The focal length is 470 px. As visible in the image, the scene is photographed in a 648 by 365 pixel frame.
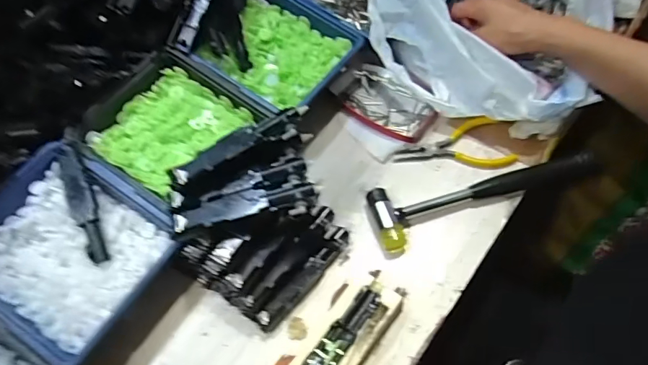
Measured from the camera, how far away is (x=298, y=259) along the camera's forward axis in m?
0.424

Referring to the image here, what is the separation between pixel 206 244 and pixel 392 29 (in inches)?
12.77

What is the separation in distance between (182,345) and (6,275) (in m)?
0.170

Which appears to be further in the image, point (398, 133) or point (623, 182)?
point (623, 182)

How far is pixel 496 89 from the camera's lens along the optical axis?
0.473m

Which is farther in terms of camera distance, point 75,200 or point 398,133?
point 398,133

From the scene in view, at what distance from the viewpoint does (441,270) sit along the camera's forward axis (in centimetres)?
44.5

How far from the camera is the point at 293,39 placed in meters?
0.549

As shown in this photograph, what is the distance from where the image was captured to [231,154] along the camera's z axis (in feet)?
1.275

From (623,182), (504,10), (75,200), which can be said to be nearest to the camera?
(75,200)

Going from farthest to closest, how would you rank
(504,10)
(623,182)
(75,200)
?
1. (623,182)
2. (504,10)
3. (75,200)

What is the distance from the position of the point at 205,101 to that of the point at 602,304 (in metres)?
0.465

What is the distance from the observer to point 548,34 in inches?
17.52

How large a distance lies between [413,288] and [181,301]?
0.720 ft

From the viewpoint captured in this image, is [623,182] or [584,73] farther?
[623,182]

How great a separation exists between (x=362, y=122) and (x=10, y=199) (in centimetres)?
35.9

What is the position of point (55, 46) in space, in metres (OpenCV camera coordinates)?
(-0.288, -0.146, 0.499)

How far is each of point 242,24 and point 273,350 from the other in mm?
363

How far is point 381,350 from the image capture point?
41.4cm

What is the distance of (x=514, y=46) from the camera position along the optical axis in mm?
469

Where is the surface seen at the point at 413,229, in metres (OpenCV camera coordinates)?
(0.090, 0.048, 0.470)

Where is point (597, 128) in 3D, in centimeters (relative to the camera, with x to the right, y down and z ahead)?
(37.2, -7.3, 63.2)

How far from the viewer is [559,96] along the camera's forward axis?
465 millimetres
